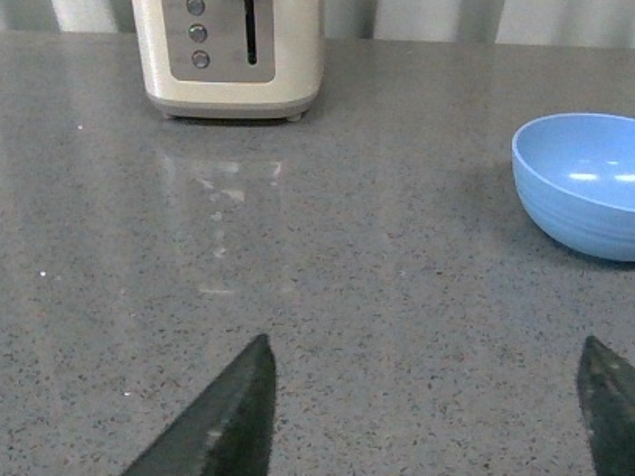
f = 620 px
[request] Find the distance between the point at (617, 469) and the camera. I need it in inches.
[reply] 3.3 in
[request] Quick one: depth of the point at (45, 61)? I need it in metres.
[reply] 0.689 m
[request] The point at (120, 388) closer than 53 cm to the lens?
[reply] Yep
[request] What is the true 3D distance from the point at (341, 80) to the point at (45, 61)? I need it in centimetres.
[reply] 32.4 cm
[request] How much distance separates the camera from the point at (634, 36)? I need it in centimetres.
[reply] 74.4 cm
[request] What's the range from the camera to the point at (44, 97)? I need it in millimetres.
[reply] 600 mm
